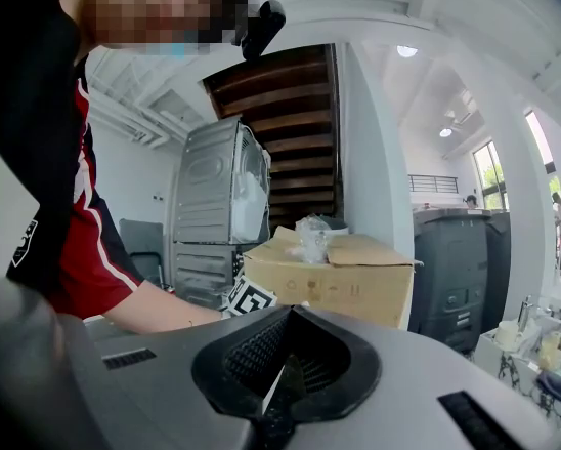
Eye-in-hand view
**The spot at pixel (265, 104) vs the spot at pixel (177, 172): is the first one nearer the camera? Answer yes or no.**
Yes.

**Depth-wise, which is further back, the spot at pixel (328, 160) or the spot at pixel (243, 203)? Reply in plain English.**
The spot at pixel (328, 160).

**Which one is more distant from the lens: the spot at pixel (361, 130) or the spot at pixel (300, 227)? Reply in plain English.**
The more distant is the spot at pixel (361, 130).

